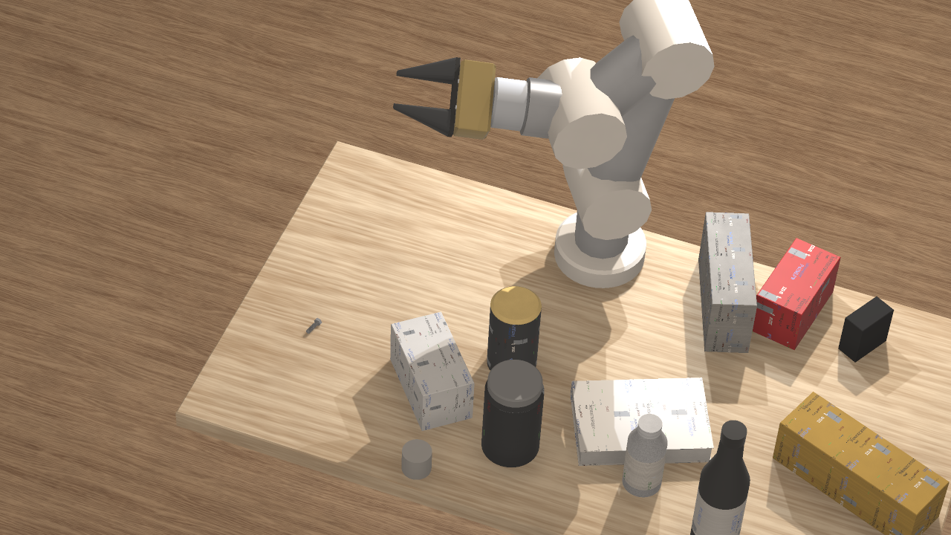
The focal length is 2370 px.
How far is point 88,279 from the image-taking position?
161.54 inches

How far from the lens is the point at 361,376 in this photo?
3.12 metres

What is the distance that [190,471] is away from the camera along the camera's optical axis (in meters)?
3.83

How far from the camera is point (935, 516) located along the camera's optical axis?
9.791 ft

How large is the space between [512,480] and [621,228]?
15.28 inches

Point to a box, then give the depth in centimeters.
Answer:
(432,371), 303.6 centimeters

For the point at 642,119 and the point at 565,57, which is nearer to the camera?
the point at 642,119

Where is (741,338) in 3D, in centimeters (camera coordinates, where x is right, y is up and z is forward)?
(35.3, -9.4, 314.9)

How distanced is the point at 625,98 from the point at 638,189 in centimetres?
19.7

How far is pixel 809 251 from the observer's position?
320.3 cm

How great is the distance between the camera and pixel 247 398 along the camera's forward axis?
3.09m

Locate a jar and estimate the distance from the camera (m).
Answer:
(513, 413), 2.939 m

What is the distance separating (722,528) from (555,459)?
0.26 metres

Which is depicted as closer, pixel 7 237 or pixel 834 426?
pixel 834 426

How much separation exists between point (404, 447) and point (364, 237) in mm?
402

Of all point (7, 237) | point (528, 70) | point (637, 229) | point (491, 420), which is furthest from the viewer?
point (528, 70)

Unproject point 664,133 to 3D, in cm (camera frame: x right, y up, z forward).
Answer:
(35.1, 24.9, 440.0)

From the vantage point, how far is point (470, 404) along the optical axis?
3.06m

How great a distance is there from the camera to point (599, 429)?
3038mm
